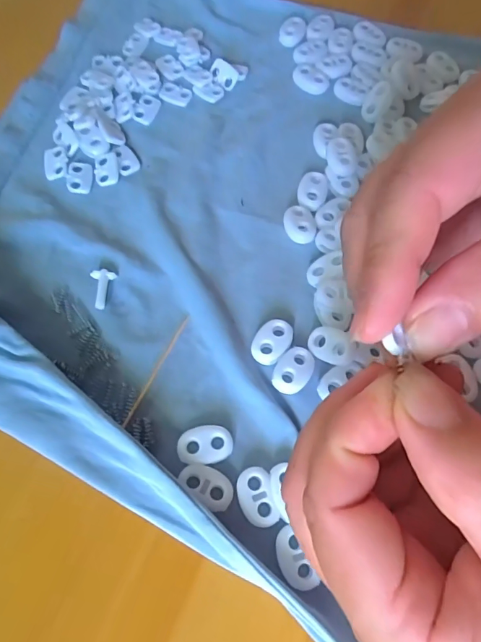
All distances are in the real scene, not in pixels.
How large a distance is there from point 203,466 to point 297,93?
0.212 meters

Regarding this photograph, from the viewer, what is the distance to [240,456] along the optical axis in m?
0.186

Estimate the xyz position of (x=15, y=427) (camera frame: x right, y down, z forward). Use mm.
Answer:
(-91, 43, 181)

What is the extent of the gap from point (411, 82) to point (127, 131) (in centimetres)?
16.6

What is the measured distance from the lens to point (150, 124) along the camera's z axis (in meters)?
0.251

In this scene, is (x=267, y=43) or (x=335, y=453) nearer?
(x=335, y=453)

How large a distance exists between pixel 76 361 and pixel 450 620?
16.1 centimetres

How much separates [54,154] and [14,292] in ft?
0.264

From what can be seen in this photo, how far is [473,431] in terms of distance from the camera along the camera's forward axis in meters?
0.106

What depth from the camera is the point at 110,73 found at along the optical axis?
0.854 feet

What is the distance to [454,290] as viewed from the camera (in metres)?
0.119

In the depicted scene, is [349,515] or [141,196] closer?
[349,515]

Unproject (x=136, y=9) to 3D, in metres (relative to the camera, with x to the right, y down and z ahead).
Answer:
(-0.066, -0.198, 0.285)

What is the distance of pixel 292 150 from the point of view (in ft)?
0.806

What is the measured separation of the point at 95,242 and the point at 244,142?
9.8 centimetres

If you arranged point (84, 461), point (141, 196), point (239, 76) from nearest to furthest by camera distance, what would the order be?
point (84, 461) < point (141, 196) < point (239, 76)

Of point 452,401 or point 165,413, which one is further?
point 165,413

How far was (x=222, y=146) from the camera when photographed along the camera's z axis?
244 millimetres

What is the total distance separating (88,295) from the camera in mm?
209

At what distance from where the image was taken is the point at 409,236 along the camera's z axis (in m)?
0.113

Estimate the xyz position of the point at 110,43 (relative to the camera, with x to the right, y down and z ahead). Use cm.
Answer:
(-7.9, -16.8, 27.2)

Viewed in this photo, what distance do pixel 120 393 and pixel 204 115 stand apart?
163 mm

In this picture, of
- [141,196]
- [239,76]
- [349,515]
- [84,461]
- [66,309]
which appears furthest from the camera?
[239,76]
